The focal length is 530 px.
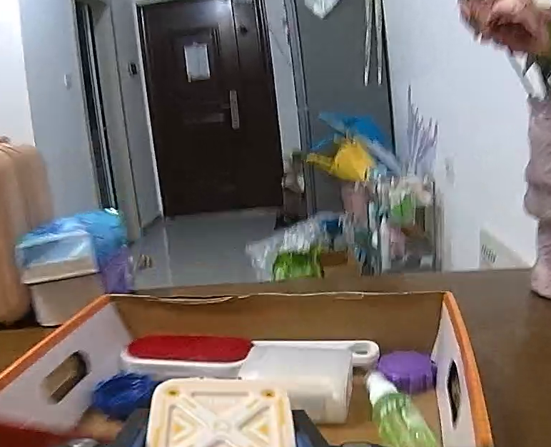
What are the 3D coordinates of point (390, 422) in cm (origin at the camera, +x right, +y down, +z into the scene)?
(7.7, 12.7, 32.3)

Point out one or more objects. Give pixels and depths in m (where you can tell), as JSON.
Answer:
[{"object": "cream square charger block", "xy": [219, 435], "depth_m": 0.114}, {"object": "blue lid", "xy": [123, 395]}, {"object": "green packet", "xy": [401, 418], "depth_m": 0.324}, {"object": "purple lid", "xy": [409, 369], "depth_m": 0.413}]

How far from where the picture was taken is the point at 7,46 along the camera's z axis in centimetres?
257.6

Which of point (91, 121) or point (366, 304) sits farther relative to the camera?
point (91, 121)

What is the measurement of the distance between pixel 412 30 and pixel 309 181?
127.0cm

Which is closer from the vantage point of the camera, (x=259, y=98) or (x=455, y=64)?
(x=455, y=64)

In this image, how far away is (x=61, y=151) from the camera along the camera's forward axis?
307.6 centimetres

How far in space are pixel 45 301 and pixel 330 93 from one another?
2.677m

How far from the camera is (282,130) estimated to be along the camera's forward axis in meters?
4.860

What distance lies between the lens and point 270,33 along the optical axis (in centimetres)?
468.3

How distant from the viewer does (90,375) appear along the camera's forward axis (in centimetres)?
42.8

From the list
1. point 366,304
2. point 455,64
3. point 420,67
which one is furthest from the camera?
point 420,67

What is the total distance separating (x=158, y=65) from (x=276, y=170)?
1490 millimetres

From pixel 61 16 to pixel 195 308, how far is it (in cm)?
329.3

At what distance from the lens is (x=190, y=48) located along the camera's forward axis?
4.740 meters

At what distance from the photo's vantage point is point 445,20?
174.7 centimetres

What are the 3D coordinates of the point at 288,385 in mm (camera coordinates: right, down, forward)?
(11, 117, 374)

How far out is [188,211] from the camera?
506.5 centimetres
